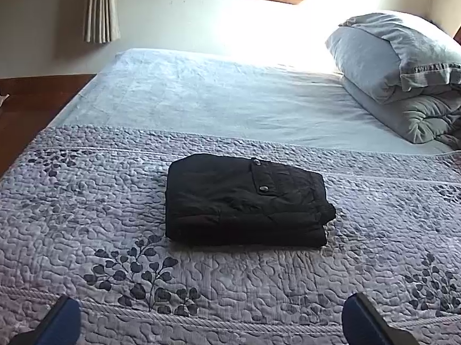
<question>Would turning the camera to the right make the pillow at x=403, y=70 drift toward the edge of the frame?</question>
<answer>no</answer>
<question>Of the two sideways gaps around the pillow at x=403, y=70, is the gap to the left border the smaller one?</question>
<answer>no</answer>
